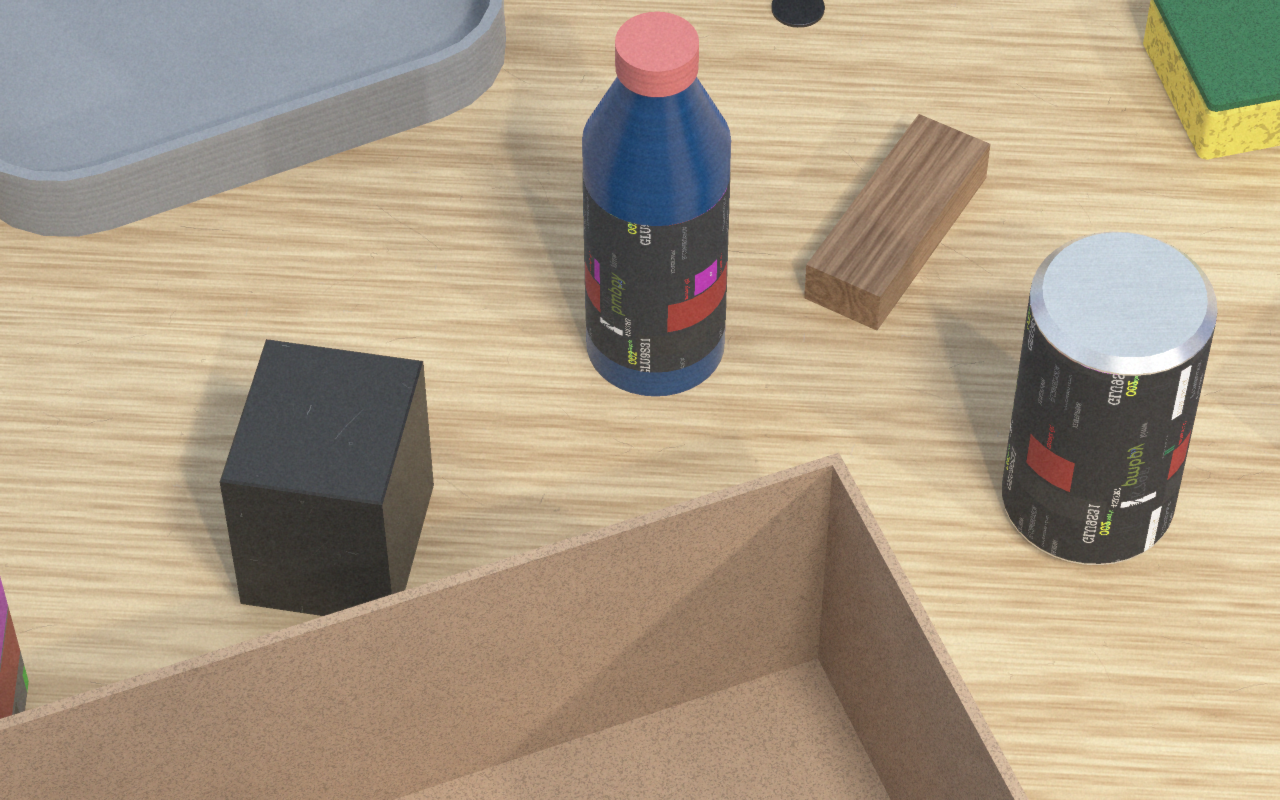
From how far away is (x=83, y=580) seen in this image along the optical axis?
119.9 centimetres

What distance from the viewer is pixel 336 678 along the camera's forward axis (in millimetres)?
1065

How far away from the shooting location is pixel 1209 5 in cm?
133.9

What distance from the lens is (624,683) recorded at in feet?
3.73

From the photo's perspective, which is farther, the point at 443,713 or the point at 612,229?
the point at 612,229

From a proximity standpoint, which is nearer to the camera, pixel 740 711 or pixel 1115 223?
pixel 740 711

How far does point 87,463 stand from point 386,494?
0.528 feet

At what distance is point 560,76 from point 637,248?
0.20 m

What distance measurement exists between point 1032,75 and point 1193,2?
0.07 metres

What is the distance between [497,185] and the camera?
1323mm

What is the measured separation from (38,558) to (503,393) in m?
0.19

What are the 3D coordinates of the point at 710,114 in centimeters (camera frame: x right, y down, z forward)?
(2.6, -10.4, 116.3)

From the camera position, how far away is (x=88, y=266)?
4.252 ft

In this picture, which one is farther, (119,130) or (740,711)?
(119,130)

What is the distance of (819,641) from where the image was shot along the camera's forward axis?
3.820ft

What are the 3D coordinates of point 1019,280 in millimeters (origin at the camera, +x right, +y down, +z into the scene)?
(153, -48, 1291)

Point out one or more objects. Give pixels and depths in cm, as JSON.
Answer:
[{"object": "bottle", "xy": [656, 215], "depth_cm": 117.1}, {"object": "block", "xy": [327, 478], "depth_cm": 113.2}]

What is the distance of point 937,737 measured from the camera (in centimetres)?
105.9
